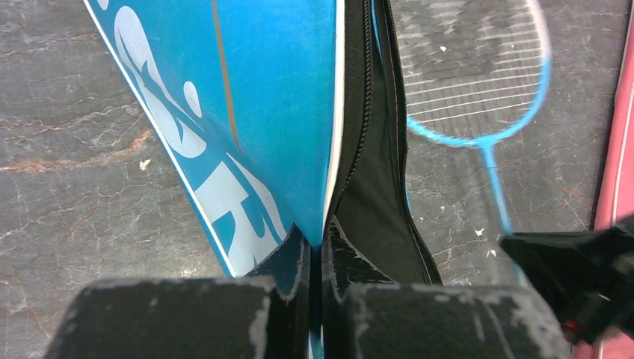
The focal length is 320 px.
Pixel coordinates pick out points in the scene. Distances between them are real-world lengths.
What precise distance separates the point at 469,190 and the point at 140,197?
0.997 feet

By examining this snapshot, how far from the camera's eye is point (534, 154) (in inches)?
14.11

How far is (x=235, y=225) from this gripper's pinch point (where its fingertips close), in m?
0.102

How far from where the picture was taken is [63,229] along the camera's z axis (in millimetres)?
238

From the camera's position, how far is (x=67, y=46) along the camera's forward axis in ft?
0.867

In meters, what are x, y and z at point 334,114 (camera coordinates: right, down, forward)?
(0.004, -0.020, 0.099)

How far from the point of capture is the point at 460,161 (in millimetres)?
333

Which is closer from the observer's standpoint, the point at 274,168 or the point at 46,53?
the point at 274,168

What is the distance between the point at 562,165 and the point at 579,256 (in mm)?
192

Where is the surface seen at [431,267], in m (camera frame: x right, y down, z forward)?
(0.103, 0.081, 0.302)

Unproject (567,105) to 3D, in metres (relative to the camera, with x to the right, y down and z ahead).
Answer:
(0.295, -0.090, 0.386)

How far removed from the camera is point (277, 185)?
11.5 centimetres

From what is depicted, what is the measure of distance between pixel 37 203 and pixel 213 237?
129mm

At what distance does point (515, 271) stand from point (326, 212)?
11.89 inches

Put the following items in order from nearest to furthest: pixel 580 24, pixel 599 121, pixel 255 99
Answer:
pixel 255 99, pixel 599 121, pixel 580 24

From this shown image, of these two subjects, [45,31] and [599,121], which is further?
[599,121]

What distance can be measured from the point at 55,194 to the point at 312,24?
25.3cm

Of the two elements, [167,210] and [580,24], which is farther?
[580,24]

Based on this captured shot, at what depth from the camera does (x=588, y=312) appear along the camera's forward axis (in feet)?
0.686

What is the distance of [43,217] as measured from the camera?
0.778 ft

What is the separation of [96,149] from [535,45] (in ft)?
1.593

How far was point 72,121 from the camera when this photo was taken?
0.834ft

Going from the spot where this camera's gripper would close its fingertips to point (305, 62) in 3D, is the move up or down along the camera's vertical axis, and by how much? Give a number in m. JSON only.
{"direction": "up", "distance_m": 0.055}

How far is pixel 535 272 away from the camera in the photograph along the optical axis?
0.260 m

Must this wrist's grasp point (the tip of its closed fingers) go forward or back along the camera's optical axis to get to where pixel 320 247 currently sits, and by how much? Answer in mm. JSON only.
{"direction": "back", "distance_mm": 48}

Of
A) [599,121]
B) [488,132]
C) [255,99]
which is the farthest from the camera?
[599,121]

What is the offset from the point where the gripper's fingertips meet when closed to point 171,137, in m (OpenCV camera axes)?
(-0.120, -0.053, 0.111)
